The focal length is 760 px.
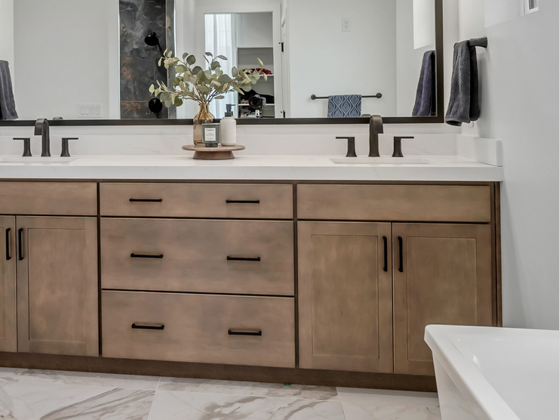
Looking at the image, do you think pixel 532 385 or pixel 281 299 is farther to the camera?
pixel 281 299

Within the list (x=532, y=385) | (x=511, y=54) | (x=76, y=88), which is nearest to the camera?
(x=532, y=385)

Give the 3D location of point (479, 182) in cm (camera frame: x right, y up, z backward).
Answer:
(70, 12, -300)

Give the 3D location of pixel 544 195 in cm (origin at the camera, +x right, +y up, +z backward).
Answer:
(78, 6, -256)

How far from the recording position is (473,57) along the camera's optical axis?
3151 mm

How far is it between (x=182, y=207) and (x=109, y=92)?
0.79m

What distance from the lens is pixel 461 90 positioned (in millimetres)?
3144

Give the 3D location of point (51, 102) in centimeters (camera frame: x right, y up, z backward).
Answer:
(-107, 50, -342)

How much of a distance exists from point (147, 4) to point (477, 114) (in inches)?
58.2

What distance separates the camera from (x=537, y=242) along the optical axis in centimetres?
266

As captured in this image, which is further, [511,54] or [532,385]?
[511,54]

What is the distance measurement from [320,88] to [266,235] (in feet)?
2.65

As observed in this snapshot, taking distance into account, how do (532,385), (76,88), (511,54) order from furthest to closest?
(76,88) → (511,54) → (532,385)

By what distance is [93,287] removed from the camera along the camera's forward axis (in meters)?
3.03

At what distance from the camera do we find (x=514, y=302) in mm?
2930

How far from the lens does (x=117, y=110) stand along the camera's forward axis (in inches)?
135

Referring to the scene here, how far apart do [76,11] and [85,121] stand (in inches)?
20.6

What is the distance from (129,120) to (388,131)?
115 centimetres

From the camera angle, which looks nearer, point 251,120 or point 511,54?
point 511,54

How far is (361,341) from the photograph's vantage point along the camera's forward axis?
308 centimetres

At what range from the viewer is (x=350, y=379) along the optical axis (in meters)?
3.17

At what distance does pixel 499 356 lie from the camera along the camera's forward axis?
1827 millimetres

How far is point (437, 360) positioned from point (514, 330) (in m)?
0.18
